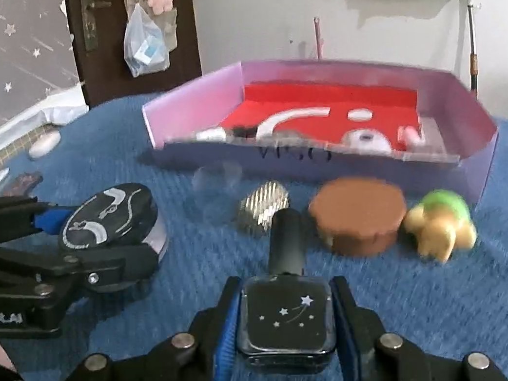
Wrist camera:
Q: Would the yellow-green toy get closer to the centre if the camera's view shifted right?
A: yes
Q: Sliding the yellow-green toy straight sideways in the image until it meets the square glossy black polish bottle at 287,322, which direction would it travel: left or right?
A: left
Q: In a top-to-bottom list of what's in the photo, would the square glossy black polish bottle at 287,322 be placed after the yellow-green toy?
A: yes
